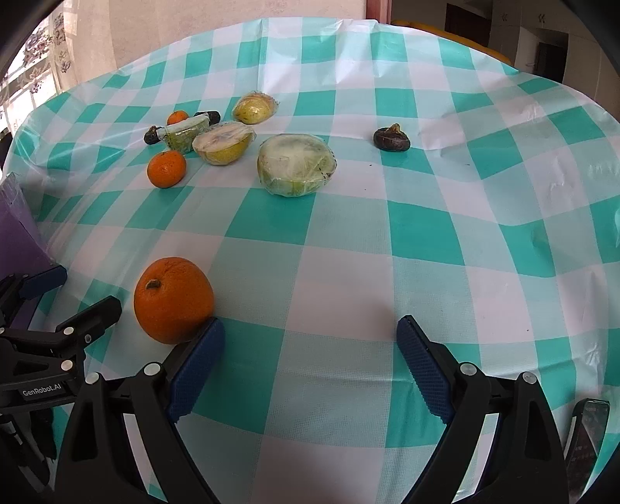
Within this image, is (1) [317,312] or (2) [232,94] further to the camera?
(2) [232,94]

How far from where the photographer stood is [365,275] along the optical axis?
14.2 cm

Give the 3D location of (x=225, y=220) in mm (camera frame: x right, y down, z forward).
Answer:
(-65, -28, 172)

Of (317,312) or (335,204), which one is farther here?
(335,204)

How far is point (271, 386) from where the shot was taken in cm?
10.3

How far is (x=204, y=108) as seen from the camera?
1.036ft

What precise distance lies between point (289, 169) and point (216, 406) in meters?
0.152

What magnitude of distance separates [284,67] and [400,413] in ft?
1.434

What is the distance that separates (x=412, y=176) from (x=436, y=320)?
0.481 ft

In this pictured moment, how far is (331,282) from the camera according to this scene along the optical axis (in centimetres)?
13.9

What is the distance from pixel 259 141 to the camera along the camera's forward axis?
25.2 centimetres

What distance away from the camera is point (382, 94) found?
0.272 meters

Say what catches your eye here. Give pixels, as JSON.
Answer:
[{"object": "phone", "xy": [586, 438]}]

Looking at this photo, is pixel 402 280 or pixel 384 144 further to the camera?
pixel 384 144

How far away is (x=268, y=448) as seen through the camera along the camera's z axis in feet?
0.275

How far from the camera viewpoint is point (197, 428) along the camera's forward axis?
0.087 meters

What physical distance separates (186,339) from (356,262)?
10.8 cm

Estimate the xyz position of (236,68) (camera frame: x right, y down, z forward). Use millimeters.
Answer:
(-127, -320, 296)
